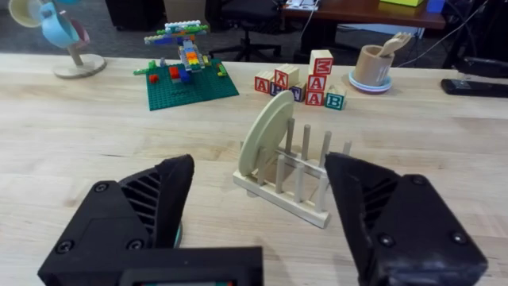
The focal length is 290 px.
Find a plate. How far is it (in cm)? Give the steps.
Location: (268, 128)
Edge pixels: (242, 174), (291, 92)
Size in the image = √((291 - 242)² + (174 - 92)²) = 96 px
Physical size ≈ 10.8 cm
Distance from the camera = focal length × physical size / size in the image = 290 × 10.8 / 96 = 32.6 cm
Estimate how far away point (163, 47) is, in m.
2.804
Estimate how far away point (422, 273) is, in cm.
9.9
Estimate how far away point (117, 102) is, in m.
0.521
